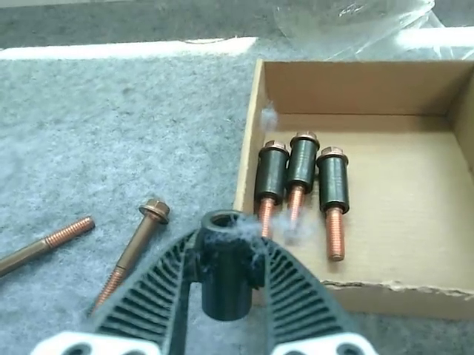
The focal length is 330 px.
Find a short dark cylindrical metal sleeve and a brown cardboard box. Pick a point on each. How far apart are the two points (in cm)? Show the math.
Short dark cylindrical metal sleeve: at (331, 164), depth ≈ 21.3 cm
Brown cardboard box: at (398, 117), depth ≈ 25.5 cm
Offset across the image ≈ 7.2 cm
Depth offset = 25.5 − 21.3 = 4.2 cm
Distance = √(offset across the image² + depth offset²) = √(7.2² + 4.2²) = 8.3 cm
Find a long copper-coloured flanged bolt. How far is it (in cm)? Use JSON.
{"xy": [10, 262], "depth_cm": 19.7}
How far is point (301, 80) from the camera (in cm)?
24.0
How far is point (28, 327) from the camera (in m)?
0.182
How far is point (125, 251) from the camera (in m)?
0.198
